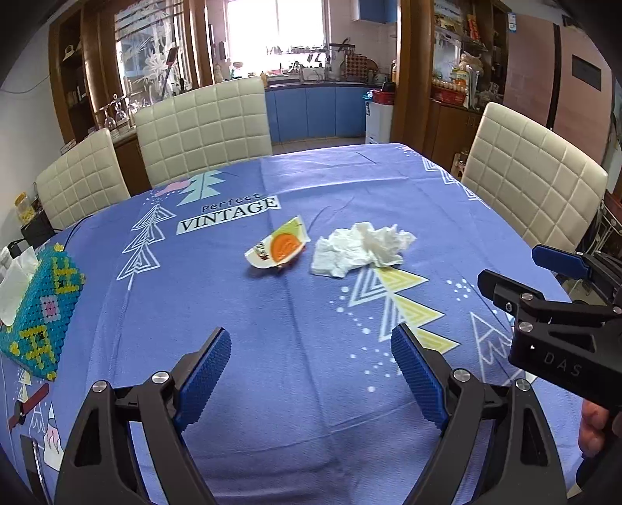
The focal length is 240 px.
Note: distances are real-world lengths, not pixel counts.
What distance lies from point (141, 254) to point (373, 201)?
369 mm

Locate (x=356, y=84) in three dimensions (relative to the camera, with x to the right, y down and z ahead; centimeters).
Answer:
(59.0, -233.4, 241.4)

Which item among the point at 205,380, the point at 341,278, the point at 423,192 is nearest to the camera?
the point at 205,380

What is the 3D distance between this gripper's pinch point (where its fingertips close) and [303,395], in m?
0.08

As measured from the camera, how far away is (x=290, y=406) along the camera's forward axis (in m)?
0.17

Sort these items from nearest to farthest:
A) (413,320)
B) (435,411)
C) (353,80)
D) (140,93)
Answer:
(435,411) → (413,320) → (140,93) → (353,80)

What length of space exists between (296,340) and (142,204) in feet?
1.46

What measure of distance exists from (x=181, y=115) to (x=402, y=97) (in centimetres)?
171.6

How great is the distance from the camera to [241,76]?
232.2 cm

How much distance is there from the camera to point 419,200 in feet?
1.16

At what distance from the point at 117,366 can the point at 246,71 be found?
3.43 meters

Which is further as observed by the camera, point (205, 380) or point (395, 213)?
point (395, 213)

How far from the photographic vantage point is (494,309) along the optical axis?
0.21 meters

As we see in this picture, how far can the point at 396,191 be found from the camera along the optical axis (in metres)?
0.37

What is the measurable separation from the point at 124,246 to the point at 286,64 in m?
3.32

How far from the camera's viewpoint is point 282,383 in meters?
0.18

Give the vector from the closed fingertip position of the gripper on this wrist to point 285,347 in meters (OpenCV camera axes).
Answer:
(-0.022, 0.039, 0.072)

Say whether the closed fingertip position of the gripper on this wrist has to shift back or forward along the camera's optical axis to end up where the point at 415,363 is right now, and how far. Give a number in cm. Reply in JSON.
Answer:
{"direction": "back", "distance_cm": 4.5}

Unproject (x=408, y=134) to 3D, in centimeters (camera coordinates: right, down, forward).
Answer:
(80.6, -107.0, 165.6)

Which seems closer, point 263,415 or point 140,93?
point 263,415

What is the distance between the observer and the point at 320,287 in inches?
9.72

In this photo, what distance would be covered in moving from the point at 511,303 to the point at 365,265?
0.580 ft

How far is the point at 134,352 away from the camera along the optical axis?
19.2cm

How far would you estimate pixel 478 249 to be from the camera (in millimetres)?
273

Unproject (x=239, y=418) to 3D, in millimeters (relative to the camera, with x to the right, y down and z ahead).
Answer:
(-58, 125, 157)

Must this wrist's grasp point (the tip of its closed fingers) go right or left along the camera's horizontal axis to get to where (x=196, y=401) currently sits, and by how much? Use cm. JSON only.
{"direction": "left", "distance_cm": 4.3}

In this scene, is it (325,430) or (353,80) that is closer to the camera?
(325,430)
